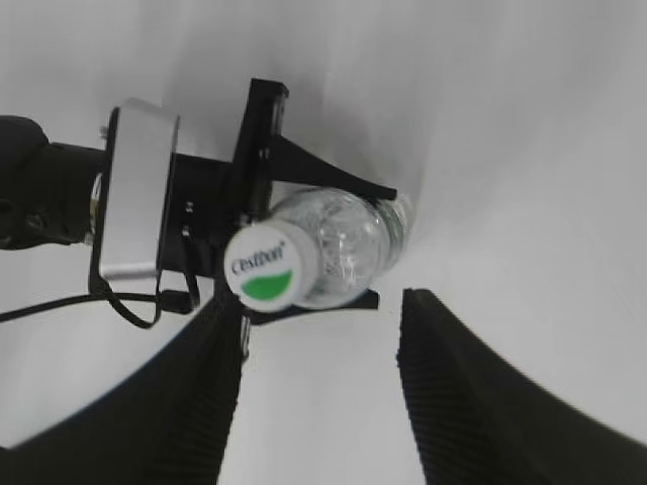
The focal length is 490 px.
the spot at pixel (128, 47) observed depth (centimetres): 38.5
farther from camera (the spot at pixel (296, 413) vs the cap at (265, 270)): spot at pixel (296, 413)
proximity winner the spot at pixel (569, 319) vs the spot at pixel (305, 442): spot at pixel (569, 319)
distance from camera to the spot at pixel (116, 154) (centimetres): 19.8
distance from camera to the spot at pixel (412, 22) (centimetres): 32.4
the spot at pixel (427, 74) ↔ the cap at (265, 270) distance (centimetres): 20.8
